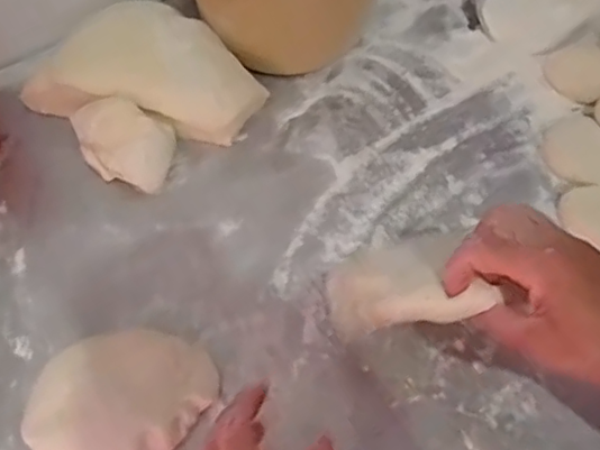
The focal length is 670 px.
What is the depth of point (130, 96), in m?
0.553
